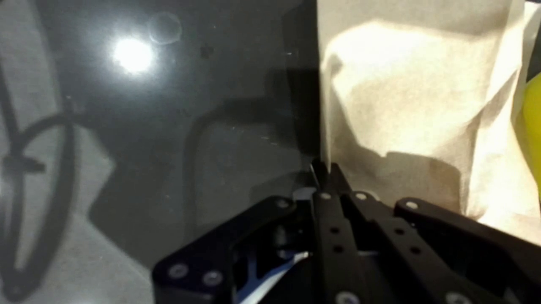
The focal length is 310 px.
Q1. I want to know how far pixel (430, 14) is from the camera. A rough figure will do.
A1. 0.17 metres

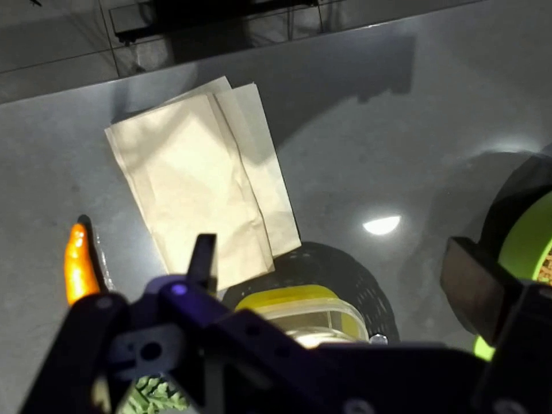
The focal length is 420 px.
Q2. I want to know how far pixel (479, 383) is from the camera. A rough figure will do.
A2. 0.08 metres

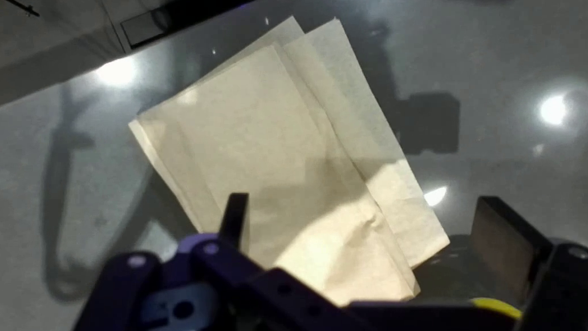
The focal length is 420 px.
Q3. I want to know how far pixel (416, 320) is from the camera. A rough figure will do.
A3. 0.09 metres

